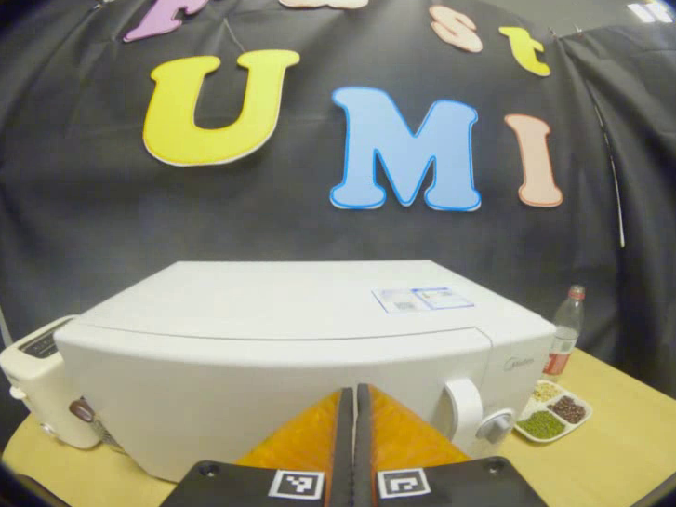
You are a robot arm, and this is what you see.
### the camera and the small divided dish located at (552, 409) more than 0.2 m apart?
Yes

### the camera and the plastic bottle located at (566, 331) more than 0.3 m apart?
Yes

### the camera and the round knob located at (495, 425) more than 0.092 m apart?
Yes

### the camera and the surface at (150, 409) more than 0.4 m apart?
No

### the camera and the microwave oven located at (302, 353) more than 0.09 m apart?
Yes

